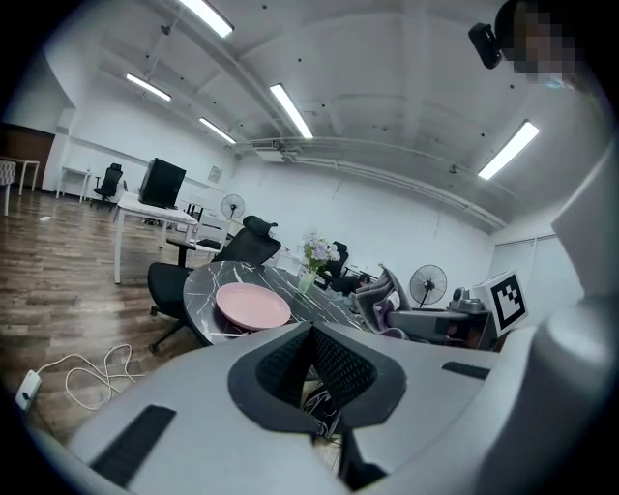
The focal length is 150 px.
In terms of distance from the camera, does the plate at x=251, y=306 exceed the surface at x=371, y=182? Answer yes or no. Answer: No.
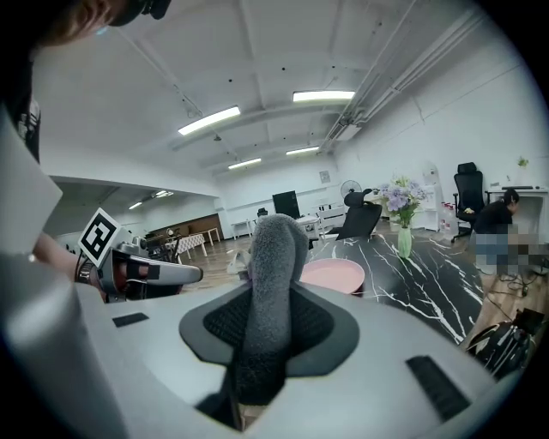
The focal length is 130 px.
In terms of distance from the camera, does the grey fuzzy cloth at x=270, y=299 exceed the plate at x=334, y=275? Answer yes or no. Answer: No.
